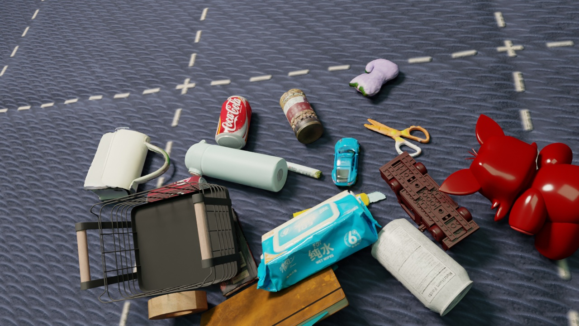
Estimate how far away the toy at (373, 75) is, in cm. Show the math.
Edge pixels: (390, 61), (359, 92)
Actual size across the view ≈ 9.0 cm
Apparent size = √((390 - 359)² + (92 - 61)²) = 44 px
Focal length ≈ 420 px
Distance = focal length · actual size / apparent size = 420 · 9.0 / 44 = 85.9 cm
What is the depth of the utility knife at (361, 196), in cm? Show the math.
Edge pixels: (293, 213), (384, 199)
Actual size across the view ≈ 16.2 cm
Apparent size = √((384 - 293)² + (213 - 199)²) = 92 px
Distance = focal length · actual size / apparent size = 420 · 16.2 / 92 = 74.0 cm
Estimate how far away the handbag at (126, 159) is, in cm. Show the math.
Edge pixels: (90, 164), (169, 164)
Actual size across the view ≈ 17.0 cm
Apparent size = 169 - 90 = 79 px
Distance = focal length · actual size / apparent size = 420 · 17.0 / 79 = 90.4 cm
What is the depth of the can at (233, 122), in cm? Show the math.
Edge pixels: (239, 95), (228, 147)
Actual size across the view ≈ 11.0 cm
Apparent size = √((239 - 228)² + (147 - 95)²) = 53 px
Distance = focal length · actual size / apparent size = 420 · 11.0 / 53 = 87.2 cm
